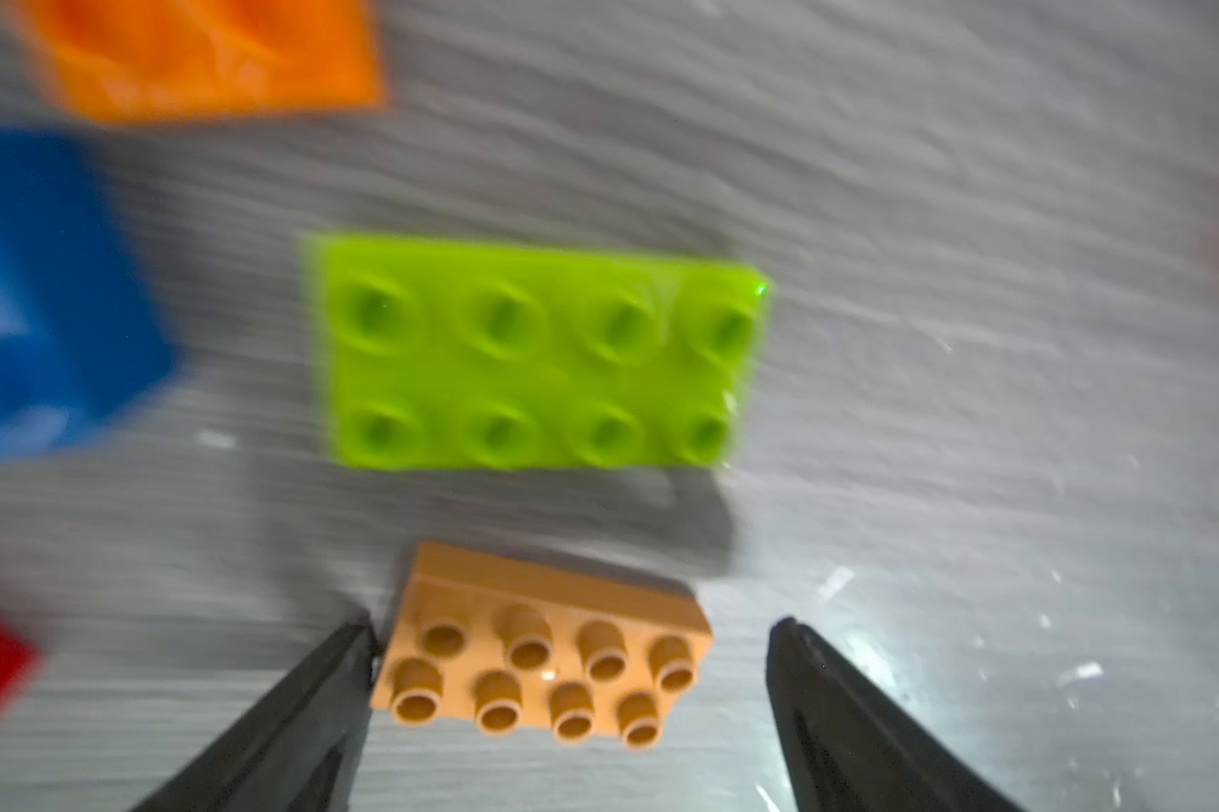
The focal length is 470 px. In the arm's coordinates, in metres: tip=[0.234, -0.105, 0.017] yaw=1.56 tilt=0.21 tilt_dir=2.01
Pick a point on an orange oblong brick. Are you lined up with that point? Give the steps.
Orange oblong brick: pixel (581, 654)
Spot straight below the gripper: (562, 655)
Offset right in the picture ≈ 0.004 m
Offset up in the picture ≈ 0.001 m
Picture right, in the arm's axes = (cos(yaw), sin(yaw)) = (cos(1.56), sin(1.56)) = (0.011, 1.000)
Picture up, in the arm's axes = (-sin(yaw), cos(yaw)) = (-1.000, 0.011)
Move = offset right * picture right + offset up * picture up = 0.004 * (0.011, 1.000) + 0.001 * (-1.000, 0.011) = (-0.001, 0.004) m
New position = tip + move = (0.234, -0.105) + (-0.001, 0.004) = (0.233, -0.101) m
Length of the move = sqrt((-0.001)^2 + 0.004^2) = 0.004 m
Lined up (within 0.02 m)? 0.004 < 0.02, so yes
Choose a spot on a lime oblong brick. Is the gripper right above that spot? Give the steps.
Lime oblong brick: pixel (492, 356)
Spot straight below the gripper: (562, 655)
Offset right in the picture ≈ -0.011 m
Offset up in the picture ≈ 0.062 m
Picture right, in the arm's axes = (cos(yaw), sin(yaw)) = (cos(1.56), sin(1.56)) = (0.011, 1.000)
Picture up, in the arm's axes = (-sin(yaw), cos(yaw)) = (-1.000, 0.011)
Move = offset right * picture right + offset up * picture up = -0.011 * (0.011, 1.000) + 0.062 * (-1.000, 0.011) = (-0.062, -0.010) m
New position = tip + move = (0.234, -0.105) + (-0.062, -0.010) = (0.172, -0.115) m
Length of the move = sqrt((-0.062)^2 + (-0.010)^2) = 0.063 m
Lined up (within 0.02 m)? 0.063 >= 0.02, so no
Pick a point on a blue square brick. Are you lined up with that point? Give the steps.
Blue square brick: pixel (20, 335)
Spot straight below the gripper: (562, 655)
Offset right in the picture ≈ -0.058 m
Offset up in the picture ≈ 0.069 m
Picture right, in the arm's axes = (cos(yaw), sin(yaw)) = (cos(1.56), sin(1.56)) = (0.011, 1.000)
Picture up, in the arm's axes = (-sin(yaw), cos(yaw)) = (-1.000, 0.011)
Move = offset right * picture right + offset up * picture up = -0.058 * (0.011, 1.000) + 0.069 * (-1.000, 0.011) = (-0.070, -0.057) m
New position = tip + move = (0.234, -0.105) + (-0.070, -0.057) = (0.164, -0.162) m
Length of the move = sqrt((-0.070)^2 + (-0.057)^2) = 0.090 m
Lined up (within 0.02 m)? 0.090 >= 0.02, so no
